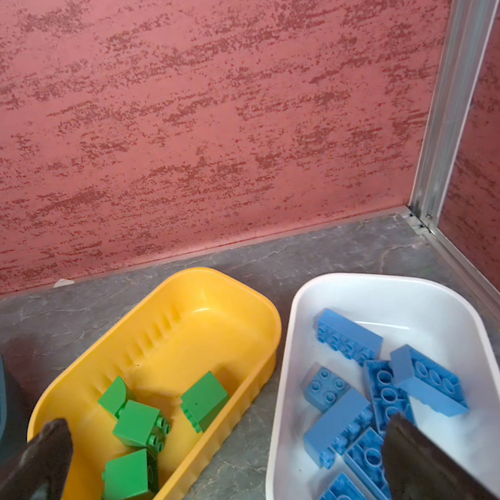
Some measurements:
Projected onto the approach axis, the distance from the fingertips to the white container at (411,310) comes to 0.214m.
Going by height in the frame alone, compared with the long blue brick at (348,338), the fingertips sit lower.
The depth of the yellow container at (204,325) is 0.412m.
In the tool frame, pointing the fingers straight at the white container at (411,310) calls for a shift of 0.205m to the right and 0.113m down.
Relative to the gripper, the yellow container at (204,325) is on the left.
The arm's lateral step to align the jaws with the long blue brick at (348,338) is 0.133m to the right.
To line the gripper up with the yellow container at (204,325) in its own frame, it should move 0.019m to the left and 0.172m down.
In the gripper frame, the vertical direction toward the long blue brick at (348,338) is down.
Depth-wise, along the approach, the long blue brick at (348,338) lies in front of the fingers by 0.194m.
